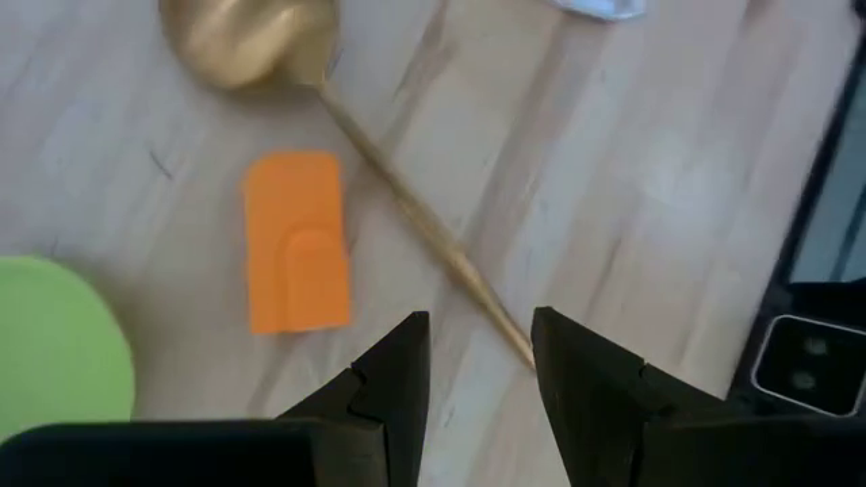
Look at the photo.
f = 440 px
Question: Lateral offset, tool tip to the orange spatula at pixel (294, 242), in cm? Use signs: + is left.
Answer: 5.7

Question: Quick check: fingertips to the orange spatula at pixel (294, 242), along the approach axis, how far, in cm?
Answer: 3.9

